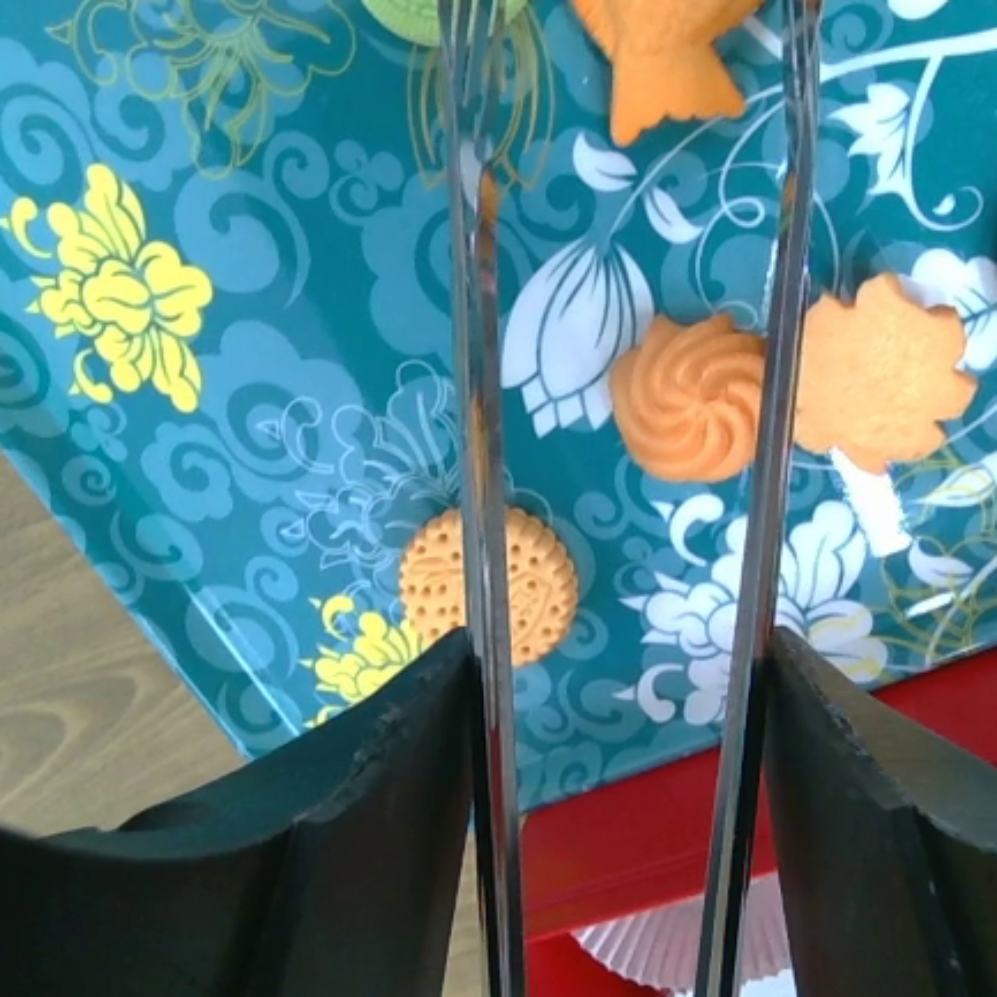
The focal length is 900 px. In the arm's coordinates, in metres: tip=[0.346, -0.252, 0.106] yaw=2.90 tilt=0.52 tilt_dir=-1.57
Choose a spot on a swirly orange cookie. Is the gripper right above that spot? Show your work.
Swirly orange cookie: at (685, 385)
Where the gripper would land: (668, 485)
Error right in the image ~ 0.004 m
Error up in the image ~ 0.029 m
Image right, in the arm's axes = (cos(yaw), sin(yaw)) = (cos(2.90), sin(2.90)) = (-0.971, 0.239)
Image up, in the arm's axes = (-sin(yaw), cos(yaw)) = (-0.239, -0.971)
Move = error right * image right + error up * image up = 0.004 * (-0.971, 0.239) + 0.029 * (-0.239, -0.971) = (-0.011, -0.027) m
Target = tip + move = (0.346, -0.252) + (-0.011, -0.027) = (0.335, -0.279) m
Length of the move = sqrt((-0.011)**2 + (-0.027)**2) = 0.029 m
Lined up (within 0.02 m)? 0.029 >= 0.02, so no
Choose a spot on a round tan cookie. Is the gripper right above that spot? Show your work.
Round tan cookie: at (542, 569)
Where the gripper would land: (668, 485)
Error right in the image ~ -0.032 m
Error up in the image ~ -0.021 m
Image right, in the arm's axes = (cos(yaw), sin(yaw)) = (cos(2.90), sin(2.90)) = (-0.971, 0.239)
Image up, in the arm's axes = (-sin(yaw), cos(yaw)) = (-0.239, -0.971)
Move = error right * image right + error up * image up = -0.032 * (-0.971, 0.239) + (-0.021) * (-0.239, -0.971) = (0.036, 0.013) m
Target = tip + move = (0.346, -0.252) + (0.036, 0.013) = (0.382, -0.239) m
Length of the move = sqrt(0.036**2 + 0.013**2) = 0.038 m
Lined up (within 0.02 m)? 0.038 >= 0.02, so no
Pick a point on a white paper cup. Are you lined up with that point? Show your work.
White paper cup: at (650, 947)
Where the gripper would land: (668, 485)
Error right in the image ~ -0.002 m
Error up in the image ~ -0.141 m
Image right, in the arm's axes = (cos(yaw), sin(yaw)) = (cos(2.90), sin(2.90)) = (-0.971, 0.239)
Image up, in the arm's axes = (-sin(yaw), cos(yaw)) = (-0.239, -0.971)
Move = error right * image right + error up * image up = -0.002 * (-0.971, 0.239) + (-0.141) * (-0.239, -0.971) = (0.036, 0.136) m
Target = tip + move = (0.346, -0.252) + (0.036, 0.136) = (0.382, -0.116) m
Length of the move = sqrt(0.036**2 + 0.136**2) = 0.141 m
Lined up (within 0.02 m)? 0.141 >= 0.02, so no
